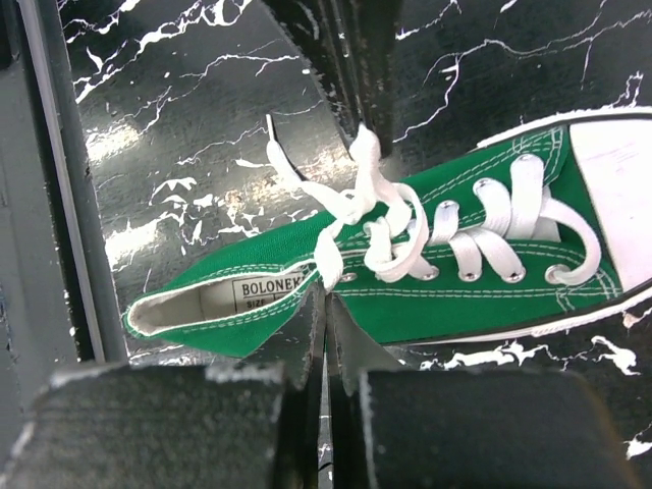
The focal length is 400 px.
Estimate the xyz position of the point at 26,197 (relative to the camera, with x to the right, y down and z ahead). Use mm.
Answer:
(-234, -40, 305)

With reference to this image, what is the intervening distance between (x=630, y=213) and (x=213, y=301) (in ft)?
0.665

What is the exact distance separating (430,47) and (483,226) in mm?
117

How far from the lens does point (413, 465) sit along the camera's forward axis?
0.097 feet

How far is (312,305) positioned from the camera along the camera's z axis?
0.125 meters

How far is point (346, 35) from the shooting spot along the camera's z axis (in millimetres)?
83

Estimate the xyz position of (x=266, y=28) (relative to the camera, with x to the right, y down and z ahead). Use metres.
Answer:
(-0.040, -0.138, 0.247)

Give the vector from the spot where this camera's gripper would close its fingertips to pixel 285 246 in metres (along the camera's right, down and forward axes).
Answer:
(-0.019, -0.021, 0.034)

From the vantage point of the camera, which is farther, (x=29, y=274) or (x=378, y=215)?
(x=29, y=274)

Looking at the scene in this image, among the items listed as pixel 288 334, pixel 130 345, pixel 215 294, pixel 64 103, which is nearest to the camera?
pixel 288 334

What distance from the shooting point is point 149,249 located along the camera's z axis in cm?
27.1

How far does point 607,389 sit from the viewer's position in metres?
0.189

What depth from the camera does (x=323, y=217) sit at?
0.186 metres

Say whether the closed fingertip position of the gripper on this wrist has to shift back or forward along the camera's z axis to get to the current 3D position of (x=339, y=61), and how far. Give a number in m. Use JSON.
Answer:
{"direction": "back", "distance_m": 0.060}

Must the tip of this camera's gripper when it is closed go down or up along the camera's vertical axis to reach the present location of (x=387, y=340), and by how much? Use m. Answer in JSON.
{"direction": "down", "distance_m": 0.025}

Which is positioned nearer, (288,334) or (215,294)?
(288,334)

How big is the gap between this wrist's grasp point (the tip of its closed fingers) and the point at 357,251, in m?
0.022

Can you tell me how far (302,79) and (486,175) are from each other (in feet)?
0.427

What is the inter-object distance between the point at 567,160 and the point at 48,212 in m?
0.339

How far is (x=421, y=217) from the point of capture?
0.487 feet

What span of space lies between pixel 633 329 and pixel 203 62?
28.8 centimetres

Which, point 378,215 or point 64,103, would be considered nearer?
point 378,215

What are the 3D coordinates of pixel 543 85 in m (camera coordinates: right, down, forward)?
(0.108, -0.083, 0.200)

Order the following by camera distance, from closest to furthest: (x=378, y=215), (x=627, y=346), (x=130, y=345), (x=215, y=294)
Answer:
(x=378, y=215) < (x=627, y=346) < (x=215, y=294) < (x=130, y=345)

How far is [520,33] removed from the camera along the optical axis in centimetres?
20.3

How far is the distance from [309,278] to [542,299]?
99 millimetres

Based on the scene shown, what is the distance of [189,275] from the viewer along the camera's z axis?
193mm
